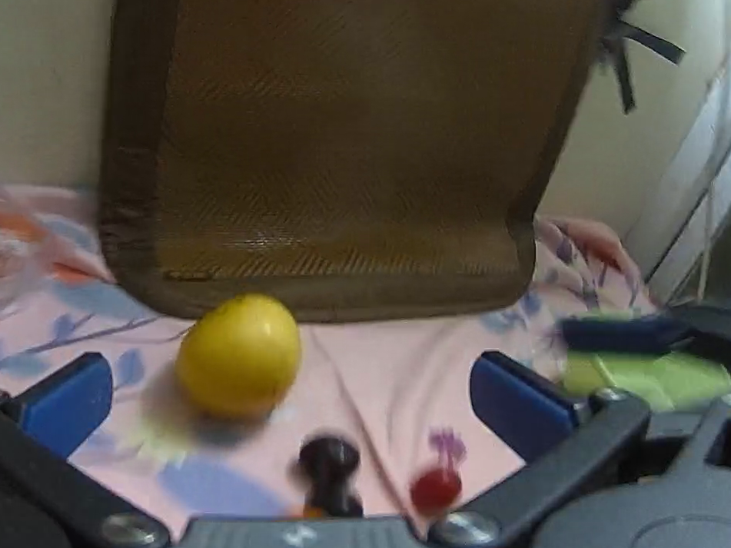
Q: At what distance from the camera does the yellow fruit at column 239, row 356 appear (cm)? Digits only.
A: 27.1
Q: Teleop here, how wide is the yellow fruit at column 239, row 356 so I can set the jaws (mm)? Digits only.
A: 72
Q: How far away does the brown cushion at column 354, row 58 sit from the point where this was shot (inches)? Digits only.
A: 14.2
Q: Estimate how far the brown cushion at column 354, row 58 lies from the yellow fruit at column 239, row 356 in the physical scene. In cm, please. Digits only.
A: 20.4
